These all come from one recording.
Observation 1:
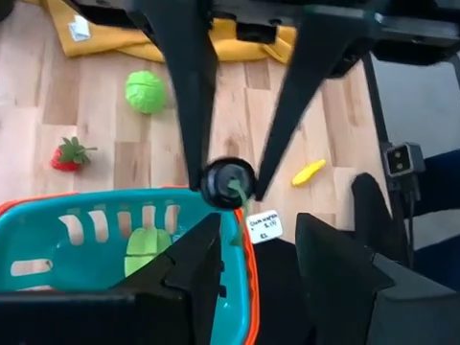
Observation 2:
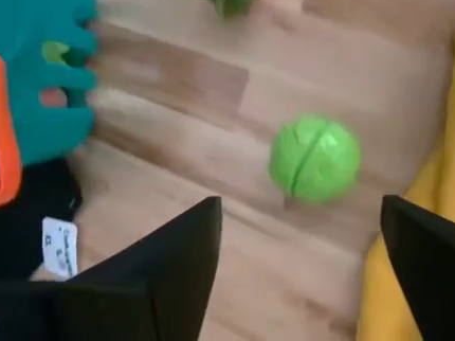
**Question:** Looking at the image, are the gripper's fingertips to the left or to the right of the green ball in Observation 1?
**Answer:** Right

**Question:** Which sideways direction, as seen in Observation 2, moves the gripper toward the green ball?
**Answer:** Right

